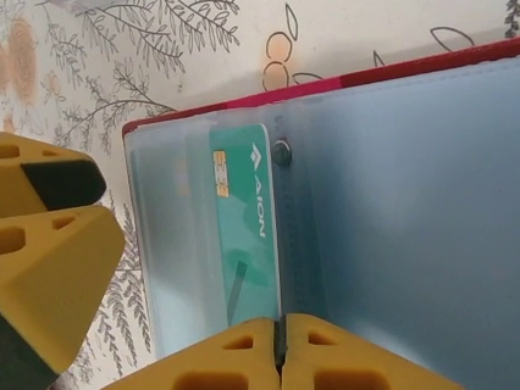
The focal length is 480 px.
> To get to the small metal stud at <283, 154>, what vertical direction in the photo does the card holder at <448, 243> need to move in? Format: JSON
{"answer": "up"}
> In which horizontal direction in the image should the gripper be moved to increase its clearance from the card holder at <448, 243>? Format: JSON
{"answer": "left"}
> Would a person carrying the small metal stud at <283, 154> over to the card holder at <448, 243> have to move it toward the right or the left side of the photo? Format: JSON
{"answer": "right"}
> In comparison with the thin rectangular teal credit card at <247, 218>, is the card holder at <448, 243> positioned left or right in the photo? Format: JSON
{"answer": "right"}
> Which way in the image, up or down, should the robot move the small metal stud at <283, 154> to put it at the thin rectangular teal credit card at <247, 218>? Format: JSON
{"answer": "down"}
